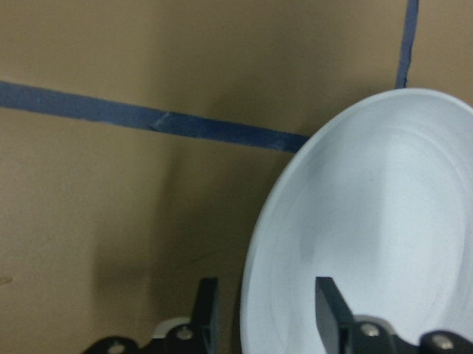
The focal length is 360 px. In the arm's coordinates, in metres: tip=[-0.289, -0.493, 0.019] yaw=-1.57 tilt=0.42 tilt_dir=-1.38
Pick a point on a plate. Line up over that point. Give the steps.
Plate: at (375, 207)
Spot straight below the gripper: (255, 289)
Gap right in the image ~ 0.083 m
Gap up in the image ~ 0.031 m
Image right, in the arm's axes = (cos(yaw), sin(yaw)) = (cos(-1.57), sin(-1.57)) = (0.001, -1.000)
Image up, in the arm's axes = (-sin(yaw), cos(yaw)) = (1.000, 0.001)
Move = gap right * image right + gap up * image up = 0.083 * (0.001, -1.000) + 0.031 * (1.000, 0.001) = (0.031, -0.083) m
New position = tip + move = (-0.289, -0.493) + (0.031, -0.083) = (-0.258, -0.576) m
Length of the move = sqrt(0.031**2 + (-0.083)**2) = 0.089 m
Lined up already (within 0.02 m)? 0.089 >= 0.02, so no
